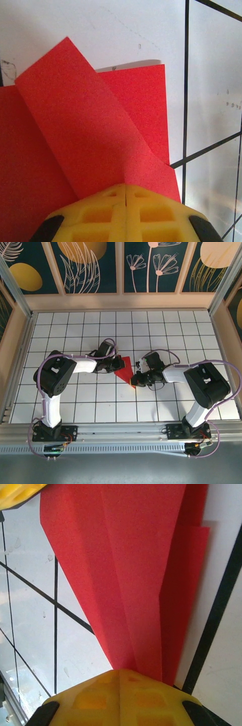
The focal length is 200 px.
pixel x=41, y=600 depth from viewpoint: 15.4 centimeters
camera-to-pixel x=85, y=575 distance: 10.2 centimeters
pixel x=90, y=631 compared to pixel x=61, y=694, nearer: Pixel x=61, y=694
real distance the layered red paper located at x=130, y=574 to pixel x=90, y=631: 4.9 centimeters
